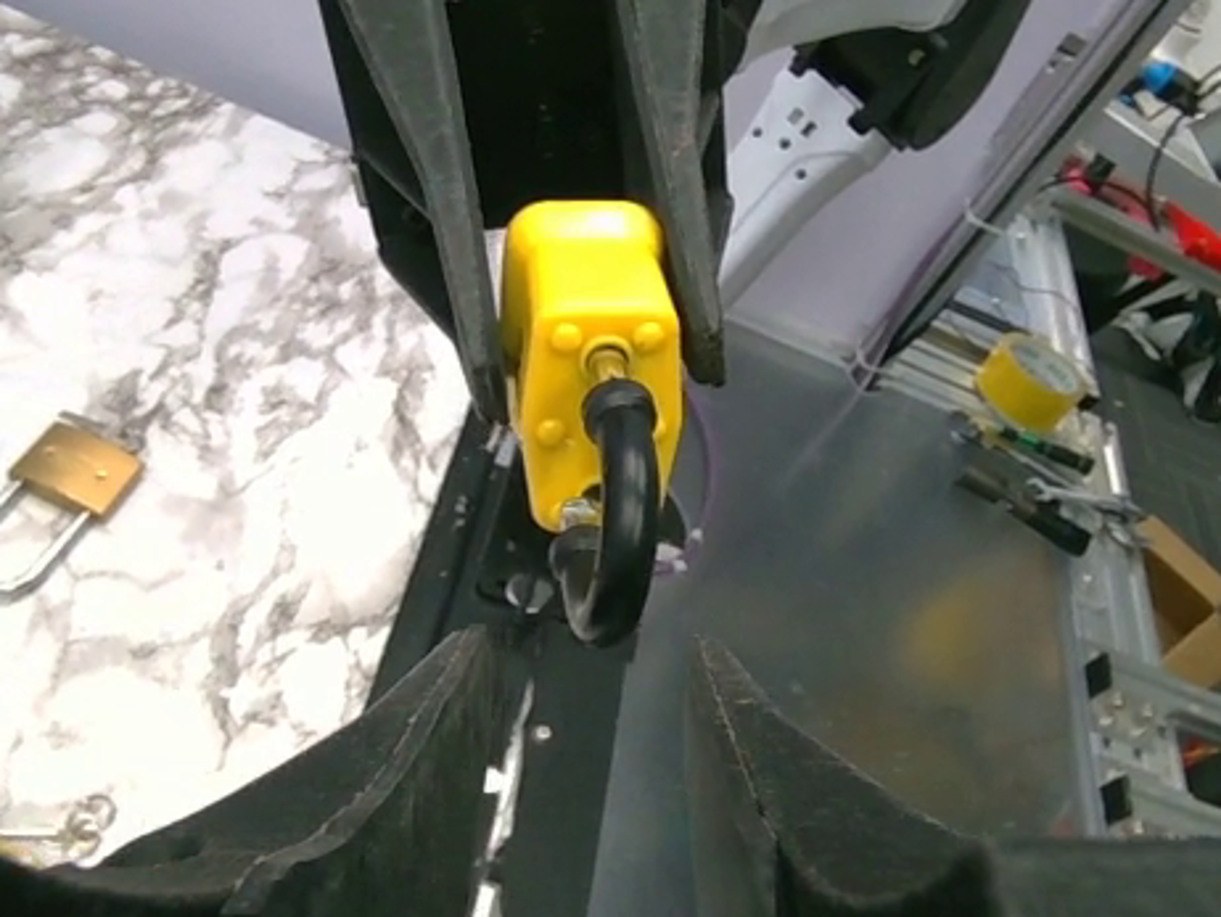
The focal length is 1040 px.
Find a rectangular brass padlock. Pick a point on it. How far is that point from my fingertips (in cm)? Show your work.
Where the fingertips would meet: at (586, 661), depth ~ 14.9 cm
Rectangular brass padlock: at (75, 466), depth ~ 59.8 cm
Forward = object depth - fingertip depth = 59.8 - 14.9 = 44.9 cm
Right of the fingertips ~ -31.7 cm
Down from the fingertips ~ -5.6 cm
Distance = sqrt(forward**2 + right**2 + down**2) = sqrt(44.9**2 + (-31.7)**2 + (-5.6)**2) = 55.2 cm
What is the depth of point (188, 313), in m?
0.708
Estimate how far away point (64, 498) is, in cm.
58.9
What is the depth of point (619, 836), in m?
0.612
